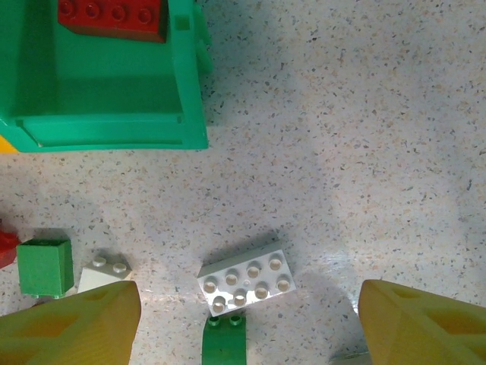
Panning which way, left or right, would be sensible if you want the small green lego at (x=44, y=260) centred in the shot?
[A] right
[B] left
B

Suppose the picture is rotated 270 degrees counterclockwise. Is the small green lego at (x=44, y=260) then in the top or bottom half?
[A] top
[B] bottom
A

Should a hand pushing the red lego at (x=9, y=239) toward the gripper rest on its right side, camera's view?
[A] yes
[B] no
B

